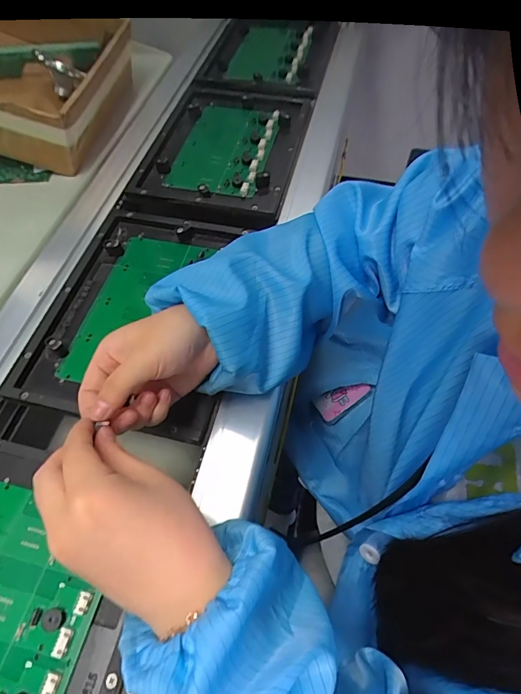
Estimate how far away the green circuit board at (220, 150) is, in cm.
55.9
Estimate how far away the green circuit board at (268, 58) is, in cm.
69.7
